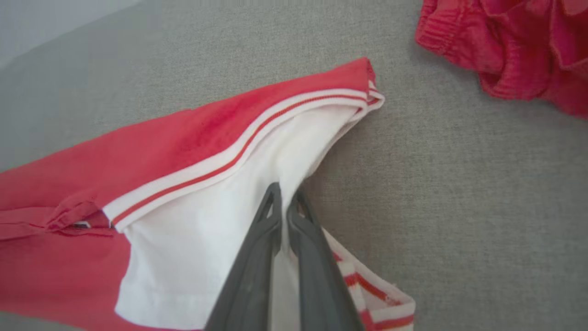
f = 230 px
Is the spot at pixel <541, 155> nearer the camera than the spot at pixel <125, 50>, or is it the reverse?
The spot at pixel <541, 155>
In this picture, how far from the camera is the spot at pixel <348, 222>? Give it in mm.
Roughly 122mm
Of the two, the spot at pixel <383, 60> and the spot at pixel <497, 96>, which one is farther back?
The spot at pixel <383, 60>
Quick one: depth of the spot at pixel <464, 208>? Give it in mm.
Roughly 111mm
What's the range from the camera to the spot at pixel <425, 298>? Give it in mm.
Roughly 106mm
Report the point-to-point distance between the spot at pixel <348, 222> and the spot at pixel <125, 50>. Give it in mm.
Roughly 279mm
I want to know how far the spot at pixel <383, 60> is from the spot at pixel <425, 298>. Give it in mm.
Roughly 137mm
